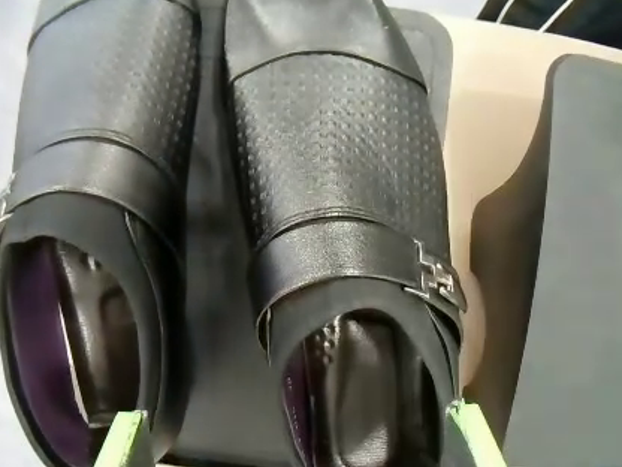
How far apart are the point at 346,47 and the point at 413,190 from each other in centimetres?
6.5

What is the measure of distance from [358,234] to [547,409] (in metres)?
0.182

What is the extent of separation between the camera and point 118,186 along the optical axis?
6.86 inches

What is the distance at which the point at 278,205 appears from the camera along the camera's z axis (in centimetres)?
19.3

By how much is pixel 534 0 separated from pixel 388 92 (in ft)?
1.493

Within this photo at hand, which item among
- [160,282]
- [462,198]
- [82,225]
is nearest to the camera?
[82,225]

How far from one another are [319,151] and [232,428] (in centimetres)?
16.3

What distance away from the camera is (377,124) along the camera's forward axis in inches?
8.08

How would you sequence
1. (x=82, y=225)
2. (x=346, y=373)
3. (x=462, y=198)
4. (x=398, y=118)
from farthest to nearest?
(x=462, y=198) → (x=346, y=373) → (x=398, y=118) → (x=82, y=225)

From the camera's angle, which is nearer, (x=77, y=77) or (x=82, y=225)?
(x=82, y=225)

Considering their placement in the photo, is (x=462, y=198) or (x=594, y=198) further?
(x=462, y=198)

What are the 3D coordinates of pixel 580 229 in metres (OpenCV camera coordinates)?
(0.143, -0.004, 0.263)

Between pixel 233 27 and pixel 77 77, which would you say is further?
pixel 233 27

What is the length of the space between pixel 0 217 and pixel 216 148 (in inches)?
4.40

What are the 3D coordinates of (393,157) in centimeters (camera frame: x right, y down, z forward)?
(3.2, -2.9, 20.4)

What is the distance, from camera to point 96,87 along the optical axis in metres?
0.189

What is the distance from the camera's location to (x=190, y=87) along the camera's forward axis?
0.218 meters

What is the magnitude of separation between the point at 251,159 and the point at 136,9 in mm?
81

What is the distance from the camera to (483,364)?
0.325 meters

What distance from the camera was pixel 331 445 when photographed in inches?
9.21

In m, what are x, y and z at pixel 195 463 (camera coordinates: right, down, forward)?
(-0.064, 0.128, 0.279)

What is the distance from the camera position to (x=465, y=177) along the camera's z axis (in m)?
0.365

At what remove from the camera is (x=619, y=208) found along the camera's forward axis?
0.262 meters
